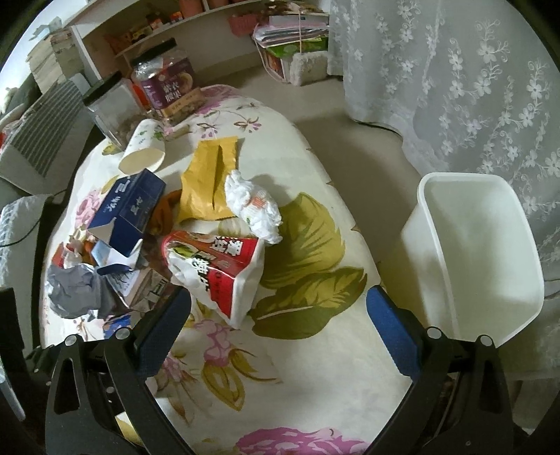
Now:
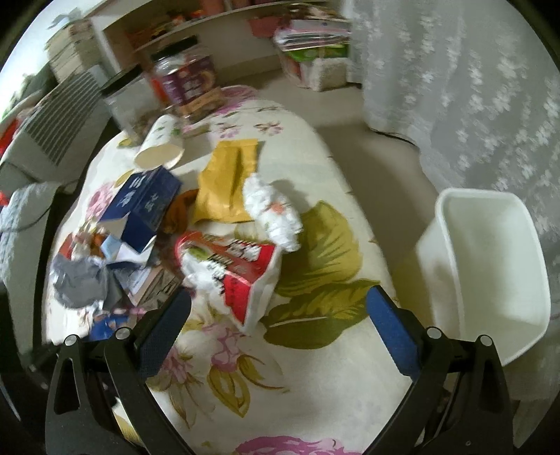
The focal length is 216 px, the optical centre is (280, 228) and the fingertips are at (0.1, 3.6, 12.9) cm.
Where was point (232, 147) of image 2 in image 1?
[213, 146]
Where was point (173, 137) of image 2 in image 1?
[155, 140]
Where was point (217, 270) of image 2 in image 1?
[201, 267]
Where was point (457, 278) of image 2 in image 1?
[443, 262]
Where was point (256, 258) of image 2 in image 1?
[239, 252]
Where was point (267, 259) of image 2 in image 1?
[250, 253]
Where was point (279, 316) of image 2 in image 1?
[266, 308]
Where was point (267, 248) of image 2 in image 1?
[250, 242]
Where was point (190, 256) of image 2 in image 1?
[175, 255]
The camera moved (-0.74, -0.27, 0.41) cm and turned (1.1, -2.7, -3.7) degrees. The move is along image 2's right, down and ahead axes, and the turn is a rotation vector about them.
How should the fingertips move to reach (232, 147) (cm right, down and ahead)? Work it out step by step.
Same point in image 1: (213, 146)
Lens distortion: small
Without the rotation = (213, 146) rotated by (-1.1, 2.7, 3.7) degrees = (230, 148)
Disparity in x = 230 - 232 = -2 px, too small to triangulate
Depth ~ 27.2 cm
Right of the camera ~ -6.4 cm
Down from the camera ~ -10.8 cm
Offset = (right, down, depth) - fingertips = (-6.4, -10.8, 27.2) - (0.1, 3.6, 12.9) = (-6.5, -14.4, 14.3) cm
Between the fingers? no
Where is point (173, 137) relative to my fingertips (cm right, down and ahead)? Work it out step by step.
Same point in image 1: (155, 140)
Lens distortion: too large to triangulate
Depth ~ 26.3 cm
Right of the camera ~ -15.4 cm
Down from the camera ~ -13.1 cm
Offset = (right, down, depth) - fingertips = (-15.4, -13.1, 26.3) - (0.1, 3.6, 12.9) = (-15.5, -16.7, 13.4) cm
Between the fingers? no
